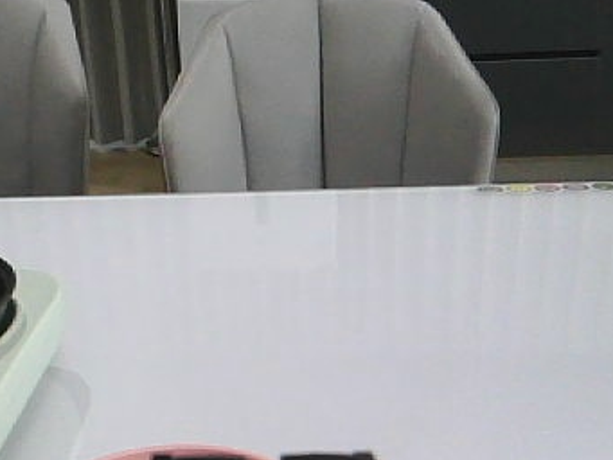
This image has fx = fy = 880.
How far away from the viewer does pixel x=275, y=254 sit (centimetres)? around 75.5 centimetres
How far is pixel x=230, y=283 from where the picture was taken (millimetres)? around 694 millimetres
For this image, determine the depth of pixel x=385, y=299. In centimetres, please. around 66.5 centimetres
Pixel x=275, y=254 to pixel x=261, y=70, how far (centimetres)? around 62.6 centimetres
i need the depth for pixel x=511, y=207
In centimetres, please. around 86.9 centimetres
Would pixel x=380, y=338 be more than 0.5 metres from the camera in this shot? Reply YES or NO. YES
